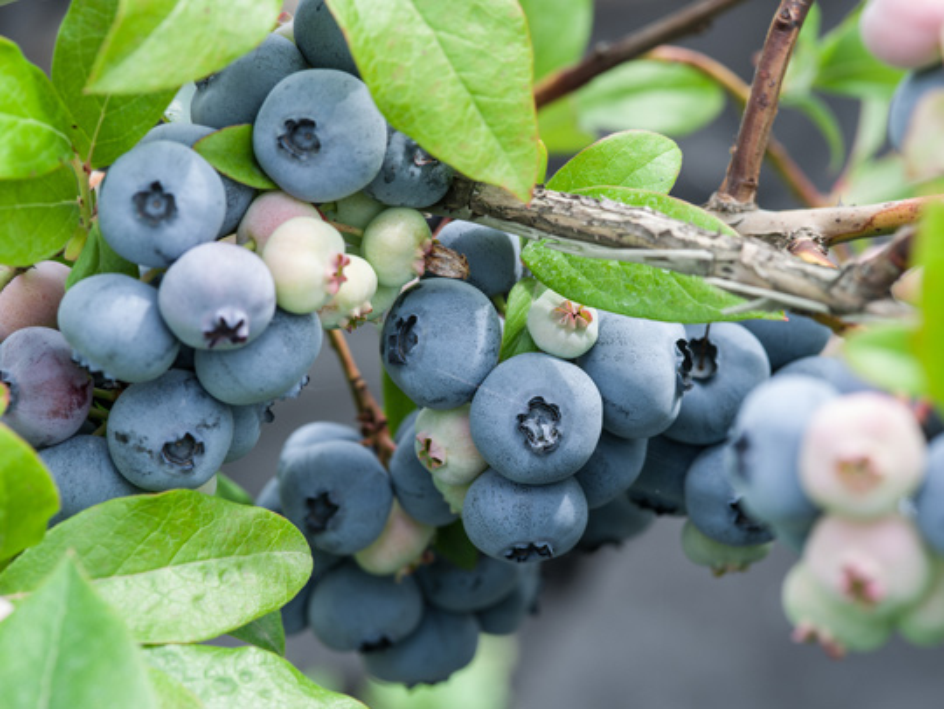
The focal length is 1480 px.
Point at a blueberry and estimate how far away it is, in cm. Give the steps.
Pixel: (535, 418)
Opposite edges: (471, 426), (602, 411)
Span in pixels = √((602 - 471)² + (426 - 411)²) = 132 px
Real span ≈ 1.5 cm
Distance from the camera = focal length × real span / span in pixels = 1480 × 1.5 / 132 = 16.8 cm
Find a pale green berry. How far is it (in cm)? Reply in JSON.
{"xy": [562, 325], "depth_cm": 17.2}
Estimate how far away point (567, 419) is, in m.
0.169
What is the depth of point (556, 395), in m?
0.169
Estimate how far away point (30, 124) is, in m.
0.161
